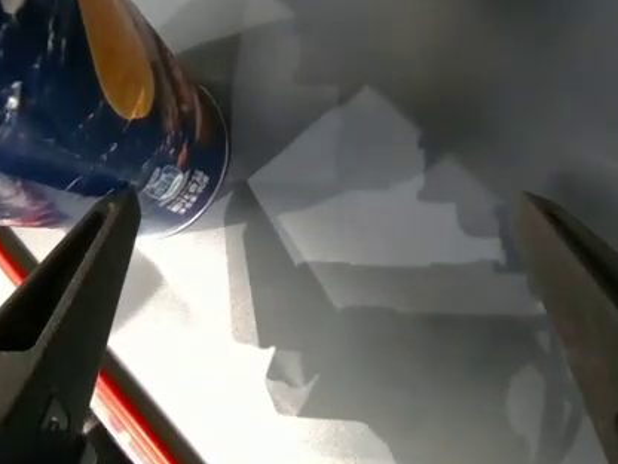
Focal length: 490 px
The distance between the lens and point (283, 51) is 19.7 cm.
The z-distance from the camera to point (95, 101) is 9.5 cm.
From the lens, point (275, 137) is about 19.2 cm away.
From where the picture was taken, point (611, 414) is about 8.8 cm away.
Point (488, 55) is at a depth of 18.9 cm.
Point (363, 388) lies at roughly 17.7 cm from the camera.
